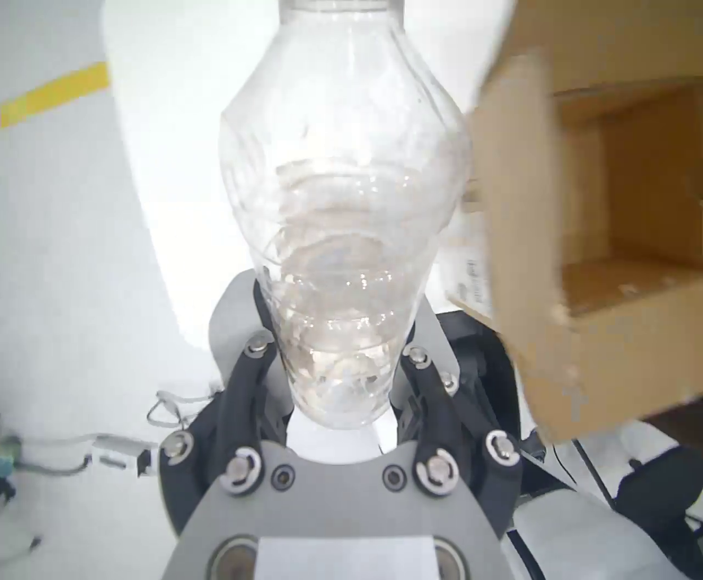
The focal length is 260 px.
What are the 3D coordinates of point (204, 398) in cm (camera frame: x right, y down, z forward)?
(-62.2, 47.7, 115.9)

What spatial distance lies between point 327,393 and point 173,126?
1.517 ft

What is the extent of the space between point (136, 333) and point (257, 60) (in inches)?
46.51

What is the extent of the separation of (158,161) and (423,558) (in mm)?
516

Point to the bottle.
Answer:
(340,218)

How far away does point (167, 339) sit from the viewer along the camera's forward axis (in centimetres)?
110.5

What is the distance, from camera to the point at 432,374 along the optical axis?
0.281 ft

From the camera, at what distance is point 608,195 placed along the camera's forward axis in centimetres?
39.8

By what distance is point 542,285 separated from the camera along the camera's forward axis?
18.5cm

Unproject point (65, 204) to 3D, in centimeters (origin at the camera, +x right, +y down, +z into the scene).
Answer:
(-111.5, -35.4, 97.7)

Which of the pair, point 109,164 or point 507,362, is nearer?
point 507,362

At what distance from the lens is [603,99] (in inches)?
10.41

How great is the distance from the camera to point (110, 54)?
34.6cm

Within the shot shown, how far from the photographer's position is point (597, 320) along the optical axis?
279 millimetres

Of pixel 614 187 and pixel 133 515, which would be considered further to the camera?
pixel 133 515

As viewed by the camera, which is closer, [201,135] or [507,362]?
[201,135]

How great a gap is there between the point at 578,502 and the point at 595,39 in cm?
67.6

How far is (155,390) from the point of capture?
114.9 cm
